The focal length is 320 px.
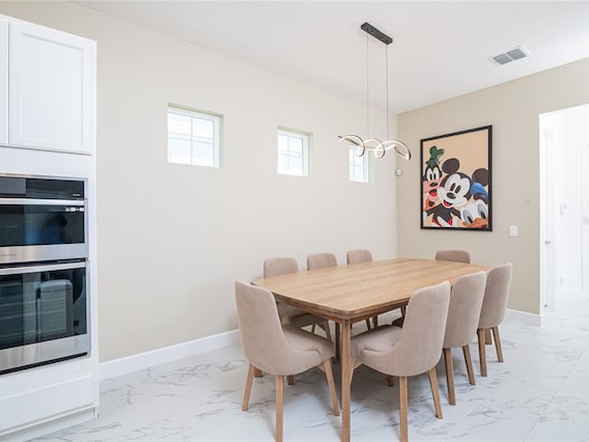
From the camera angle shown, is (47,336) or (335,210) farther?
(335,210)

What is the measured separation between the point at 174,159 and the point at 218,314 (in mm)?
1617

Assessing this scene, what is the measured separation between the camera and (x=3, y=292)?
1.69m

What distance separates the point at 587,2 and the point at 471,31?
788mm

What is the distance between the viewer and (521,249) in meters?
3.99

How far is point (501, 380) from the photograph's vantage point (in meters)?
2.51

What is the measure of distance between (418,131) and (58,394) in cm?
519

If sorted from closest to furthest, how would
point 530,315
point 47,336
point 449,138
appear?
point 47,336 → point 530,315 → point 449,138

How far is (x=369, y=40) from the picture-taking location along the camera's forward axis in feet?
10.0

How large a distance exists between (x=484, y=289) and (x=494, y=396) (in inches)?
28.9

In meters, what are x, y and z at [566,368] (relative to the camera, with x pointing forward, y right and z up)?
(2.68, 2.25, -1.22)

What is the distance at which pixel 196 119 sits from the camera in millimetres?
3240

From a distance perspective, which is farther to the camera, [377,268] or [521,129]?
[521,129]

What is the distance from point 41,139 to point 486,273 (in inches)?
120

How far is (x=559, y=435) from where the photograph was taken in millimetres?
1869

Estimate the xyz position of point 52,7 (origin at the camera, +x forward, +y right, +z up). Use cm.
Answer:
(237, -183, 161)

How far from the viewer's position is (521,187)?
399 cm

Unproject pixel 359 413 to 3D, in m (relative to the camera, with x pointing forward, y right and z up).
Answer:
(2.07, 0.42, -1.25)

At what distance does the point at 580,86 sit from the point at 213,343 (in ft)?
15.7

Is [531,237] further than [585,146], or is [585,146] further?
[585,146]

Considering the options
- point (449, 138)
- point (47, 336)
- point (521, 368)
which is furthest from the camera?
point (449, 138)

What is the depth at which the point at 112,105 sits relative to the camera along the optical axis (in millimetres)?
2617

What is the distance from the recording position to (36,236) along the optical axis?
5.87ft
